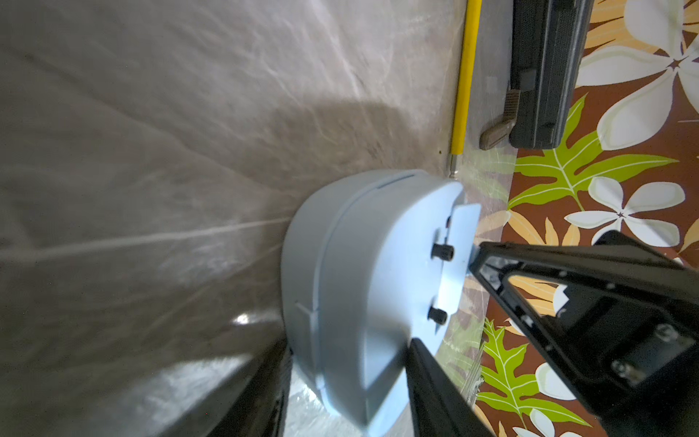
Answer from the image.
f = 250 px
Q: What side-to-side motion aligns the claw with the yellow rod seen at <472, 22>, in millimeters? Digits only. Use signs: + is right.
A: +88
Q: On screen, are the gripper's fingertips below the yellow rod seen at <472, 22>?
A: yes
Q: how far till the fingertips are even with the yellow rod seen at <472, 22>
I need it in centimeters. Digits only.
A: 15.1
